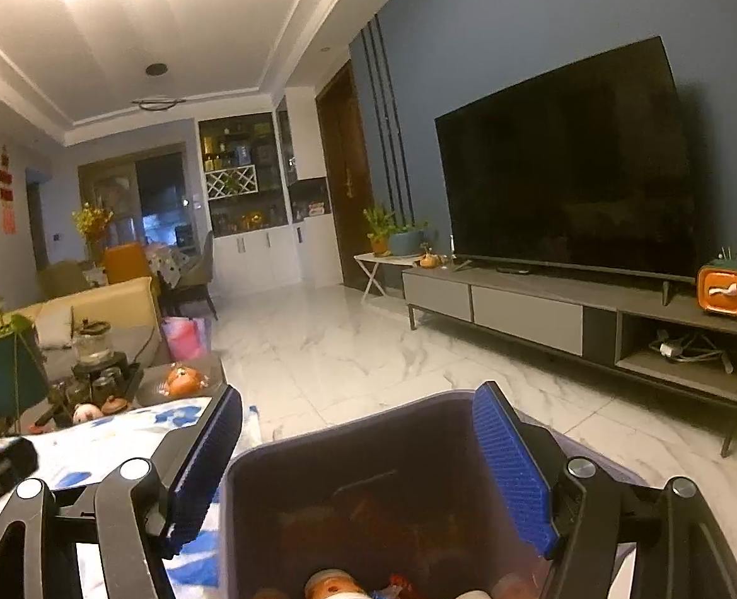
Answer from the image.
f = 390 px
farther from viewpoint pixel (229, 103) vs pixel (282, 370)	pixel (229, 103)
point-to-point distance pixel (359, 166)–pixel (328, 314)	1.51 metres
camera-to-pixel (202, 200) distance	4.55 metres
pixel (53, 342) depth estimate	1.54 metres
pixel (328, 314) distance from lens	3.21 metres
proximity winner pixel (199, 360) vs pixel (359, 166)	pixel (199, 360)
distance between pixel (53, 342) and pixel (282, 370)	1.31 metres
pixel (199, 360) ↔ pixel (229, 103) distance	4.44 metres
